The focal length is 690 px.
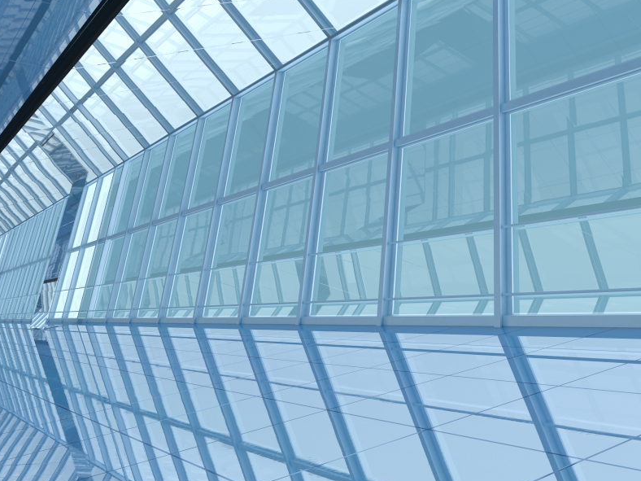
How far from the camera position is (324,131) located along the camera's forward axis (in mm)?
11376

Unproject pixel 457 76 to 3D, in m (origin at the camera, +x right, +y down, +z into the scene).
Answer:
(10.34, -11.90, 50.73)

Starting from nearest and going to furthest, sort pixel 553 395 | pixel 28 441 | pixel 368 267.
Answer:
pixel 553 395
pixel 28 441
pixel 368 267

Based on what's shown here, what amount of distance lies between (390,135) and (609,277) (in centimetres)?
4926

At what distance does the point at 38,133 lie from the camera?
12424 mm

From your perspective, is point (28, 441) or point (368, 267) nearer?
point (28, 441)

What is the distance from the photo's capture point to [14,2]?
21.5 feet

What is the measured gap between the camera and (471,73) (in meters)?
51.4

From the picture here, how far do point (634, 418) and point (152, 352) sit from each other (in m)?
7.32

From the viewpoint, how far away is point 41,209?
103 feet

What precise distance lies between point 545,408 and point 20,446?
3280 mm

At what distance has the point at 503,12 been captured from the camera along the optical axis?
26.6 ft

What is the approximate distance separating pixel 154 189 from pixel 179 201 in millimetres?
2215

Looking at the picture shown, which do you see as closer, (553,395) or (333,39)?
(553,395)

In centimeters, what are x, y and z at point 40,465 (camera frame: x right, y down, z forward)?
(-157, 120, 442)

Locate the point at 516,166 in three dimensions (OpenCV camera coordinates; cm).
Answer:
(1462, -535, 5213)

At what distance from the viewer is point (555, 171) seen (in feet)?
176

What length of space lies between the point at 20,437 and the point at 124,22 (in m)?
4.05

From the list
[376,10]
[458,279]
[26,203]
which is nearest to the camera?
[376,10]

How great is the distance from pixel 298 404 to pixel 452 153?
150ft

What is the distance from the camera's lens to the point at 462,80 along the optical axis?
50881 millimetres

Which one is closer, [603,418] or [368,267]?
[603,418]

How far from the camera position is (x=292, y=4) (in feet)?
28.1
